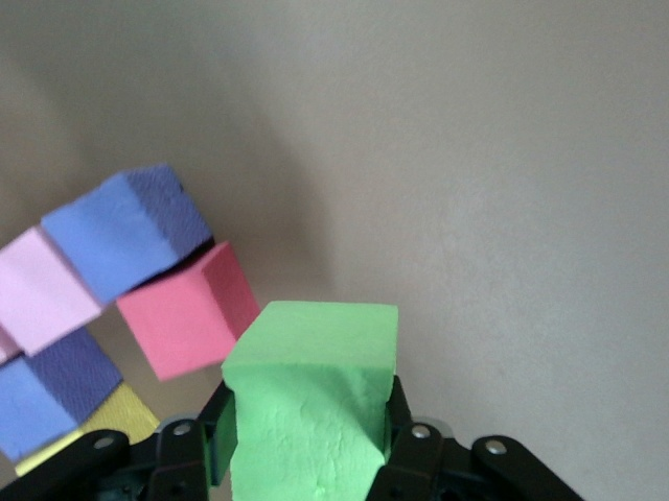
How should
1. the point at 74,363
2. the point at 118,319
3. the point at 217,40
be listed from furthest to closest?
the point at 118,319
the point at 74,363
the point at 217,40

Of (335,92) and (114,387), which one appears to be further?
(114,387)

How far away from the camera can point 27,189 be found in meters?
0.28

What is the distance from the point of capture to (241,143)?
270mm

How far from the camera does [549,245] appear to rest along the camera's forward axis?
0.28 metres

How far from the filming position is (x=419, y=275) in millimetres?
292

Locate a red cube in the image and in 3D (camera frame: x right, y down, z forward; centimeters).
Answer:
(188, 319), at (-9.0, 3.9, 24.4)

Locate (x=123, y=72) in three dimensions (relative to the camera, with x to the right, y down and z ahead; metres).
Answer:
(-0.138, -0.118, 0.260)

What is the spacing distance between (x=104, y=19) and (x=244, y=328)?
21.4 centimetres

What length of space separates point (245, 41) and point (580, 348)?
0.32 m

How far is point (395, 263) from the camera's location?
291mm

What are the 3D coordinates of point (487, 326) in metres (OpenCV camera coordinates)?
(0.112, 0.053, 0.302)

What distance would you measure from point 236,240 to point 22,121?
162mm

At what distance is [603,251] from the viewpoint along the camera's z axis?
11.15 inches

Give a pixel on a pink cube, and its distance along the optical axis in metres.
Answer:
(37, 288), 0.238 metres

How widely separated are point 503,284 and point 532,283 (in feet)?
0.07

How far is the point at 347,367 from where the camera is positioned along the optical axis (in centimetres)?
13.0

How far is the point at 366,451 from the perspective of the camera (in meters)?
0.14

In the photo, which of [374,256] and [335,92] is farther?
[374,256]
